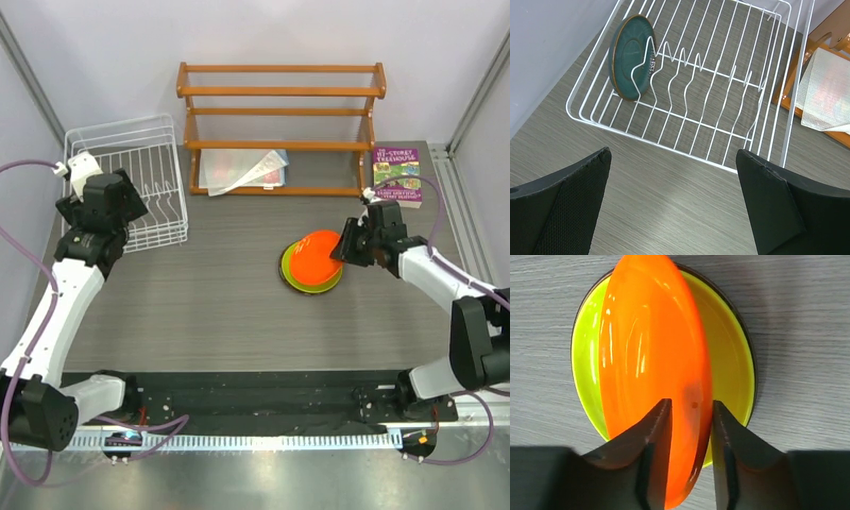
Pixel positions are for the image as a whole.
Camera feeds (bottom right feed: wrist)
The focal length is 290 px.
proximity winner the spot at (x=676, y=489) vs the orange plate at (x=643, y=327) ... the spot at (x=676, y=489)
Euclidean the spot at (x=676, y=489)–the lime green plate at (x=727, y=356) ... 7.9 centimetres
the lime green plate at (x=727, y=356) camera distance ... 17.0 centimetres
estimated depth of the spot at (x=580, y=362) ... 23.3 centimetres
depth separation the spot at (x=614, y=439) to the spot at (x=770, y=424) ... 10.6 centimetres
